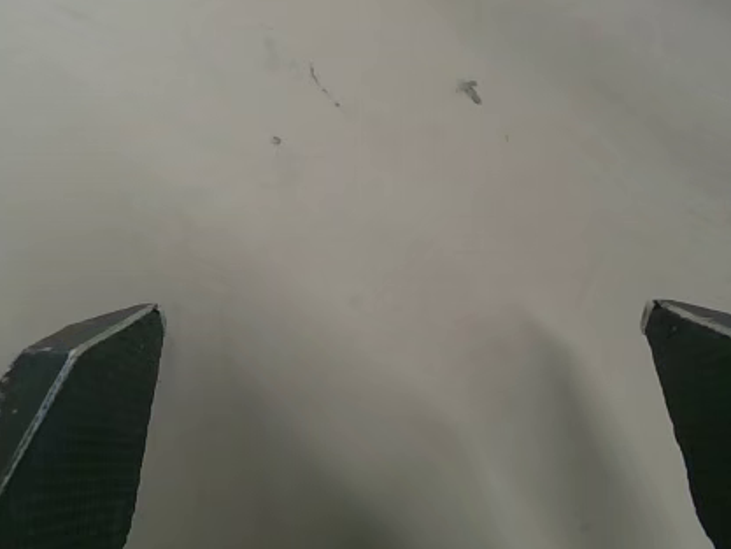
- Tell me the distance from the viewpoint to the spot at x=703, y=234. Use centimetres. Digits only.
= 14.7
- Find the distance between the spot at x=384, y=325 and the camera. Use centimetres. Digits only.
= 12.2
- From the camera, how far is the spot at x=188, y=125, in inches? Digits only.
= 5.7
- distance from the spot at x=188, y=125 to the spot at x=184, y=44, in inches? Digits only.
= 1.1
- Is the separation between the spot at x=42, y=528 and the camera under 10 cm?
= Yes.
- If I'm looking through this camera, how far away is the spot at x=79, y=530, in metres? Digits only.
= 0.070
